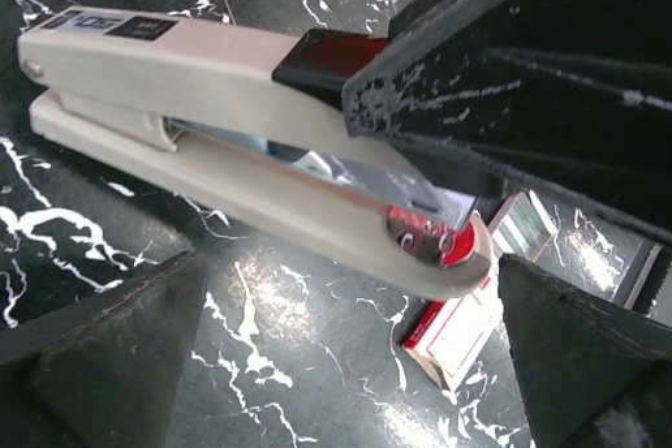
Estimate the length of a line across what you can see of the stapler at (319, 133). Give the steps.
Real size: about 13.3 cm
Opposite edges: (48, 20), (476, 199)
Apparent size = sqrt((476 - 48)^2 + (199 - 20)^2) = 464 px
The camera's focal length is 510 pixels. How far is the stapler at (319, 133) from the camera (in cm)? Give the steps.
Distance = focal length * real size / apparent size = 510 * 13.3 / 464 = 14.6 cm
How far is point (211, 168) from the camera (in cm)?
15.3
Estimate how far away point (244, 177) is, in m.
0.15
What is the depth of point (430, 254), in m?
0.14
